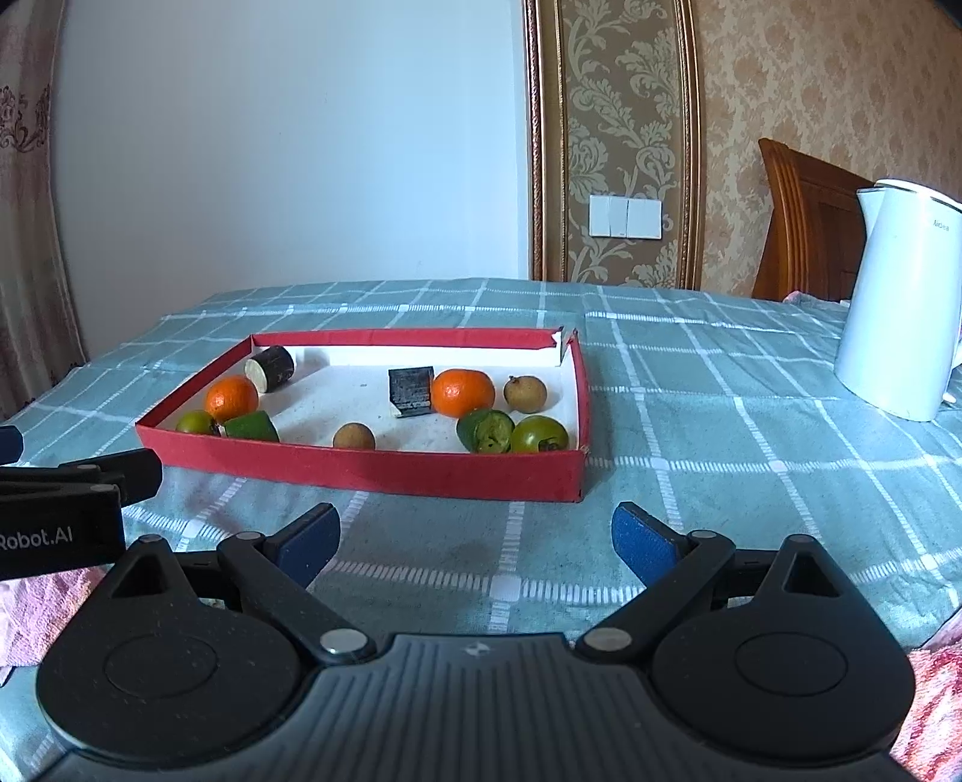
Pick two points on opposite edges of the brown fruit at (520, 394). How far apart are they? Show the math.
Physical span ~ 3.2 cm
Endpoints: (503, 394), (547, 394)
Apparent span = 547 - 503 = 44 px
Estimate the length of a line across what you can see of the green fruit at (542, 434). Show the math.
Physical span ~ 3.3 cm
Endpoints: (511, 434), (567, 434)
Apparent span = 567 - 511 = 56 px
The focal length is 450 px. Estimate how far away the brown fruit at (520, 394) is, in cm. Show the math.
Distance = focal length * physical span / apparent span = 450 * 3.2 / 44 = 32.7 cm
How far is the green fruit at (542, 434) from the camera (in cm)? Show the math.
Distance = focal length * physical span / apparent span = 450 * 3.3 / 56 = 26.5 cm
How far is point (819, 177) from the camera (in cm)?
84.2
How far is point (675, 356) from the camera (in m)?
0.430
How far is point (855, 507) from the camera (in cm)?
21.1
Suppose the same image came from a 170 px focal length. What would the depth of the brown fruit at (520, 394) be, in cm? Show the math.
Distance = focal length * physical span / apparent span = 170 * 3.2 / 44 = 12.4 cm
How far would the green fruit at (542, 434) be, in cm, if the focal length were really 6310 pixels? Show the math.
Distance = focal length * physical span / apparent span = 6310 * 3.3 / 56 = 371.8 cm
